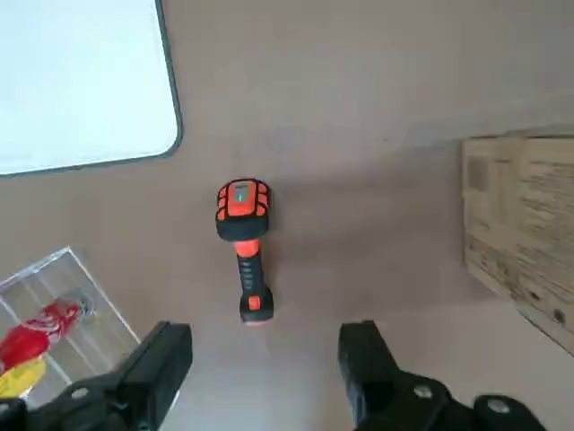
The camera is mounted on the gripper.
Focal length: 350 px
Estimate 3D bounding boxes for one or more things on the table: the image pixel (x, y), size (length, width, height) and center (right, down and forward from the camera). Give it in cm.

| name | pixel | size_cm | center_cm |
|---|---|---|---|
| orange black handheld tool | [244, 205] | [19.9, 7.0, 9.6] | [-4.5, 5.2, 48.3] |

